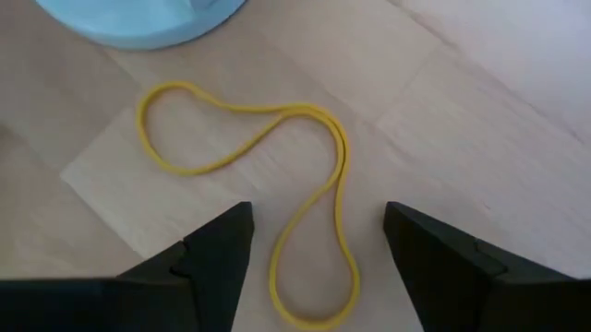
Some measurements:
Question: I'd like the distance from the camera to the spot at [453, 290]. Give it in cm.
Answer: 7.0

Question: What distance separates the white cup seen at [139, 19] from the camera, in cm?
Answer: 10.8

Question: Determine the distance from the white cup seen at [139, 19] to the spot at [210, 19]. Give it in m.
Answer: 0.025

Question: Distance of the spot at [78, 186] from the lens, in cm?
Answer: 10.7

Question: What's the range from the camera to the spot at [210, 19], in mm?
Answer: 114

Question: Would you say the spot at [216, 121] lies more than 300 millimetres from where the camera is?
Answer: No

